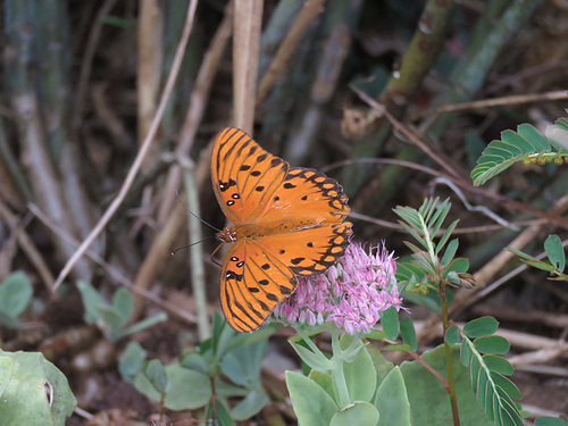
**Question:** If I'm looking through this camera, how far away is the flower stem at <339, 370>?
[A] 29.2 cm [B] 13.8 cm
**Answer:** A

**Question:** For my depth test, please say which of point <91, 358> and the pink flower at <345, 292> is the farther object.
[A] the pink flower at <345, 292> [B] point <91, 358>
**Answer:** B

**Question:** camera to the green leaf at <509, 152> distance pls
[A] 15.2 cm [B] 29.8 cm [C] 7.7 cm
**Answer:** B

